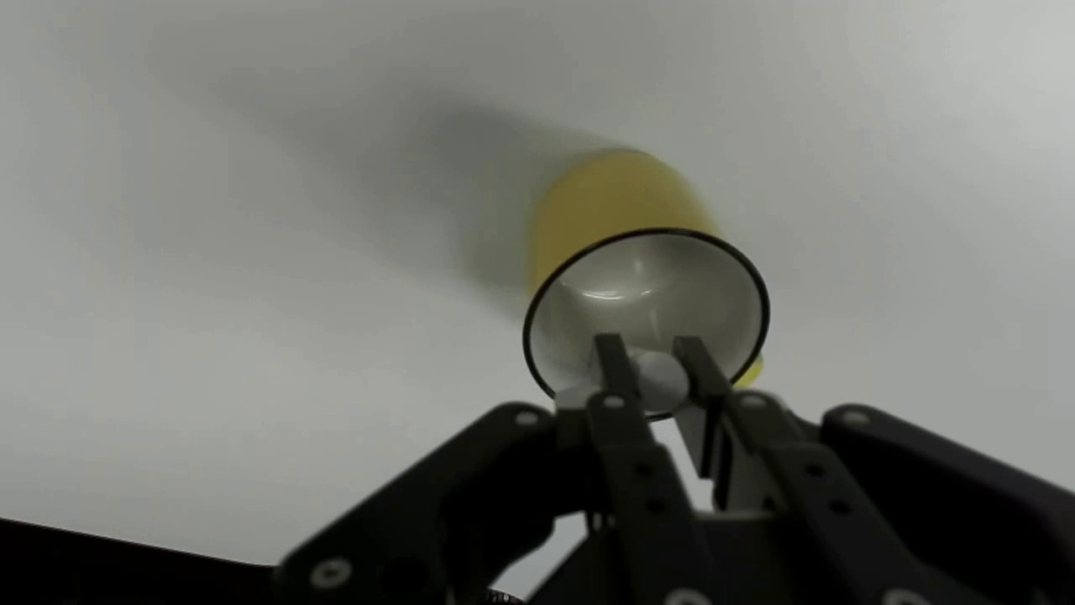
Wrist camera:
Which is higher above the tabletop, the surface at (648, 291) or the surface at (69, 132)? the surface at (648, 291)
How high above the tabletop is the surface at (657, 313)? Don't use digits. two inches
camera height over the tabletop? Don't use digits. eleven inches
